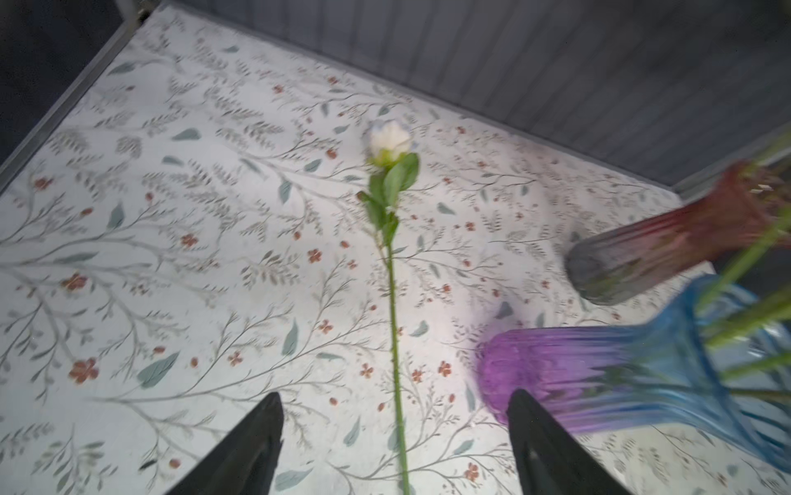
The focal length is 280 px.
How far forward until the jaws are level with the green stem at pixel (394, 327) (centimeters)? 19.0 cm ahead.
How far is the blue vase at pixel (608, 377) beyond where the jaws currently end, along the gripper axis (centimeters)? Estimated 8.1 cm.
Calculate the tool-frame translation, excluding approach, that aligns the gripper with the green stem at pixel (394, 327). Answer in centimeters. The gripper should go 0.1 cm to the right and 13.5 cm down.
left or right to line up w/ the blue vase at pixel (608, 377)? From what I can see, right.
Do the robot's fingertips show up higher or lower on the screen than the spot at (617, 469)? The robot's fingertips are higher in the picture.
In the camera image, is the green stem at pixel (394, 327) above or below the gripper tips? In the camera image, the green stem at pixel (394, 327) is above the gripper tips.
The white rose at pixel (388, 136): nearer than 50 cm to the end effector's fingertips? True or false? true
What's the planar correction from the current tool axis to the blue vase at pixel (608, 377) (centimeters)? The sideways and vertical offset from the gripper's axis to the blue vase at pixel (608, 377) is 16.0 cm to the right and 8.5 cm down.
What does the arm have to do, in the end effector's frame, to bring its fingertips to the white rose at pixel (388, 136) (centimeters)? In the gripper's own frame, the offset from the fingertips to the white rose at pixel (388, 136) is 0.5 cm to the left, 4.5 cm up and 33.6 cm forward.
